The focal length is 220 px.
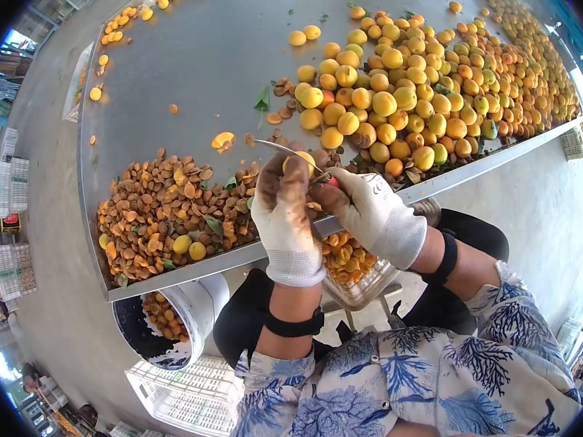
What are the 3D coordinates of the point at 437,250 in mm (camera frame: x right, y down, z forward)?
(164, 37, 212)

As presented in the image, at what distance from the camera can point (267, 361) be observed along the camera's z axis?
240 mm

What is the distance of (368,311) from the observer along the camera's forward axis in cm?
80.0

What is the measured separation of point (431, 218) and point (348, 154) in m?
0.336

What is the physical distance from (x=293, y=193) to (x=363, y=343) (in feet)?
0.838

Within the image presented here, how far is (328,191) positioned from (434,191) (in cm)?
21.5

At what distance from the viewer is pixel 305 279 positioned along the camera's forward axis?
8.52 inches

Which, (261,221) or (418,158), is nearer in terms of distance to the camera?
(261,221)

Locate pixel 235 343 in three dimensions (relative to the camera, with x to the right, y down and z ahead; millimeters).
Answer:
(-83, 183, 283)

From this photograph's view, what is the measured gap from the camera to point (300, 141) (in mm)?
379

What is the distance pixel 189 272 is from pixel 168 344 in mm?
520

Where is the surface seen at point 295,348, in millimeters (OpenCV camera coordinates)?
(3, 163, 246)

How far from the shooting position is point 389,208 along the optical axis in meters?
0.216

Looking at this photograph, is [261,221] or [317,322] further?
[317,322]

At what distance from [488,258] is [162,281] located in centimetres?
52.8

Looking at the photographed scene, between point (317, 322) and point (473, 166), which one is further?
point (473, 166)

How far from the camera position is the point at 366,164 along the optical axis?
0.364 metres

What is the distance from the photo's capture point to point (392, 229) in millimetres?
212

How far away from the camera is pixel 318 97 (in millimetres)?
325

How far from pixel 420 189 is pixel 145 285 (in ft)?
1.731

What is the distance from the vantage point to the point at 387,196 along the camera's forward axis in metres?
0.220
